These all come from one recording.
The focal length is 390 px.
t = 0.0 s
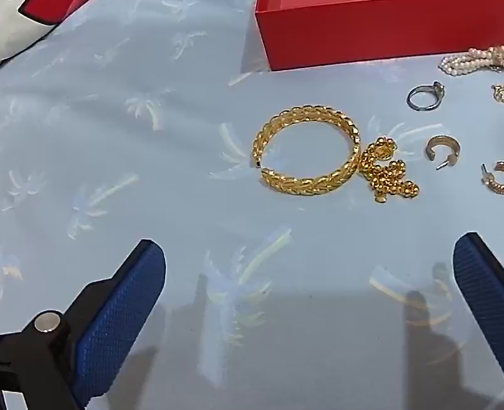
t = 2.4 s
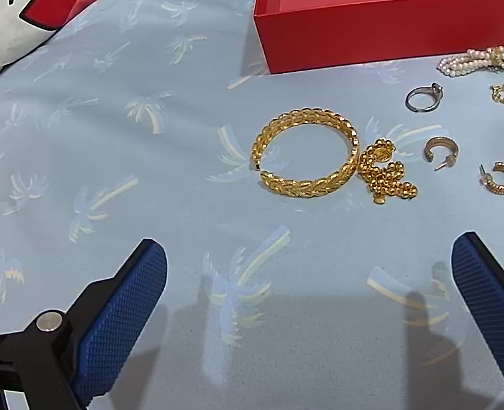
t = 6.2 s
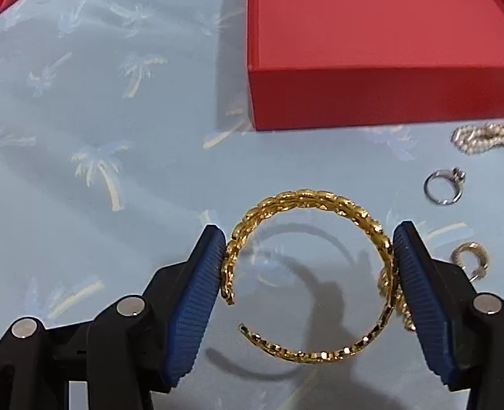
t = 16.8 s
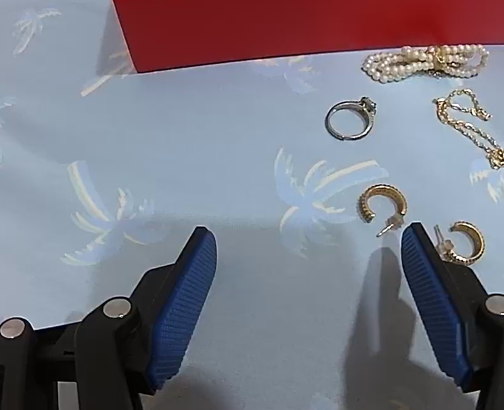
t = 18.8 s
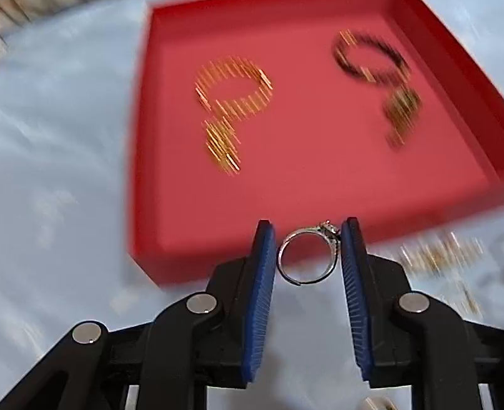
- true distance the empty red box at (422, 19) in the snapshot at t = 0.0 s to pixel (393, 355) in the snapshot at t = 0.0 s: 0.198 meters
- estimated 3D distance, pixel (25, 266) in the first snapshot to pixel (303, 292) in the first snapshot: 0.159 meters
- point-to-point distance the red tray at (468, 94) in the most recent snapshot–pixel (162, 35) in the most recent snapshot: 0.272 meters
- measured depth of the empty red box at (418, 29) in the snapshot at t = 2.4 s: 0.212 meters
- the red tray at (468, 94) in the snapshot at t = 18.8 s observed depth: 0.248 meters
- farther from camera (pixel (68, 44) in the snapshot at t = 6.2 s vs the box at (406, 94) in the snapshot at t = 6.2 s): pixel (68, 44) in the snapshot at t = 6.2 s
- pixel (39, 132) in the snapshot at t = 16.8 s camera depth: 0.165 meters
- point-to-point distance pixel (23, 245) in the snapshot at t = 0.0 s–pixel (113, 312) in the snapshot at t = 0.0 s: 0.156 meters
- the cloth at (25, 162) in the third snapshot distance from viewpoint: 0.217 meters
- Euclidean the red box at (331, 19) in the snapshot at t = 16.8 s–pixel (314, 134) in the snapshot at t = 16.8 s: 0.059 meters
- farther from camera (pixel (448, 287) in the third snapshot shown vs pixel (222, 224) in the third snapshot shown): pixel (222, 224) in the third snapshot shown
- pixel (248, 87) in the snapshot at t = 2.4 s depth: 0.256 meters
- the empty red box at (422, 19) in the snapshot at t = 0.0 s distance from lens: 0.204 meters
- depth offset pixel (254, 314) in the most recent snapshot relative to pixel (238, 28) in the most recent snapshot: -0.256 meters
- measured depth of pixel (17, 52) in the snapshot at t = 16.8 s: 0.199 meters
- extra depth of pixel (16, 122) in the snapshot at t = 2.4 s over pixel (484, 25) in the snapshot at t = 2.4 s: 0.117 meters
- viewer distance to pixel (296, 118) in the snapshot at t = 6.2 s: 0.207 meters
